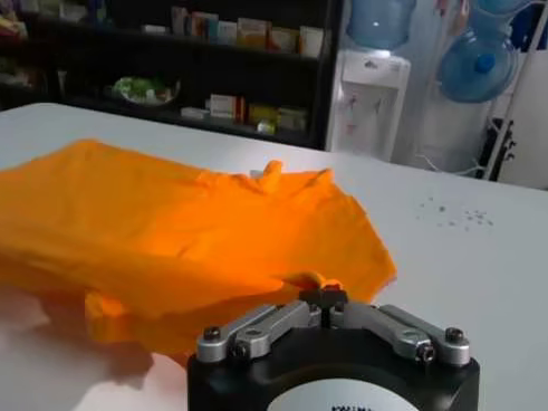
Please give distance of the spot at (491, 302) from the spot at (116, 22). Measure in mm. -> 2268 millimeters
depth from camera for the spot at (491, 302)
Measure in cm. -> 37.7 centimeters
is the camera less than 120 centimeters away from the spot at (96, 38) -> no
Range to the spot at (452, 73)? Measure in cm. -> 140.0 centimeters
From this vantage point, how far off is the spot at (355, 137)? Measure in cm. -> 162.4 centimeters
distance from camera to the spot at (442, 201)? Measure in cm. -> 57.4 centimeters
